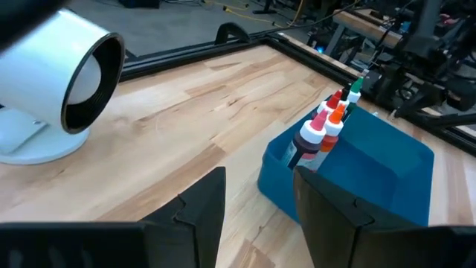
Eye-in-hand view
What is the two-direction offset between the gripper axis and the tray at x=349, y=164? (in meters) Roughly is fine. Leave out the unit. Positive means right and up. [0.18, -0.13]
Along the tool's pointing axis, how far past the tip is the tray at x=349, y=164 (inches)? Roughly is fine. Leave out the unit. 11
